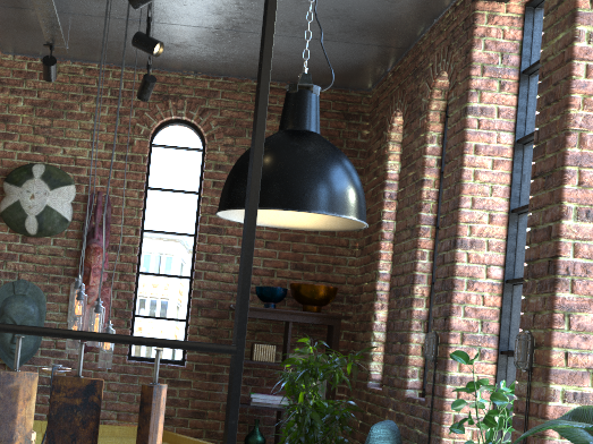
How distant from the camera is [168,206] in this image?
284 inches

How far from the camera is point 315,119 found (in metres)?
3.48

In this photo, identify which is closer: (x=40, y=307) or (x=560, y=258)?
(x=560, y=258)

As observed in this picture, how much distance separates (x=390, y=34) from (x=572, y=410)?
3.25m

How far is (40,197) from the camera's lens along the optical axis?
22.4ft

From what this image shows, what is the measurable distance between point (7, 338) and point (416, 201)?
2.98 metres

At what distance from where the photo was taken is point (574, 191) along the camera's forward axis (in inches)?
148

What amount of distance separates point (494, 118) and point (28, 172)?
3345mm

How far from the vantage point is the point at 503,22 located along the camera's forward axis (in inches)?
201

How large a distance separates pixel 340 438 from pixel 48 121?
3.05 meters

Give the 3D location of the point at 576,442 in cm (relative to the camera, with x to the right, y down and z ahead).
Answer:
(86, 69, 319)

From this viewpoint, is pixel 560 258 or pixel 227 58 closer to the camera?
pixel 560 258

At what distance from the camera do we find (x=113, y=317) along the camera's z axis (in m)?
6.95

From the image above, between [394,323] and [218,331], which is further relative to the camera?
[218,331]

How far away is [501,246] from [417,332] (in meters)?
0.87

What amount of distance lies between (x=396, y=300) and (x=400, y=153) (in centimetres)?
116

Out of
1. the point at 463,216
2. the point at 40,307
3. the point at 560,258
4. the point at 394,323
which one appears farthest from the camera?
the point at 40,307

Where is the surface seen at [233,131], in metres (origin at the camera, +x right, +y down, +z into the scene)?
(-0.46, -0.65, 7.21)

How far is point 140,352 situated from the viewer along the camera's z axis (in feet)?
23.2

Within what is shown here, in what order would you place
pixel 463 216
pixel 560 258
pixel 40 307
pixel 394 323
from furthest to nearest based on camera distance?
pixel 40 307 > pixel 394 323 > pixel 463 216 > pixel 560 258

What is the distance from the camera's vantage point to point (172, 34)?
635 cm

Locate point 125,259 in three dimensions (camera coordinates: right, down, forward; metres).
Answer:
(-1.21, 0.27, 7.00)

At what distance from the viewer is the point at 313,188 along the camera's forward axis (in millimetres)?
3252
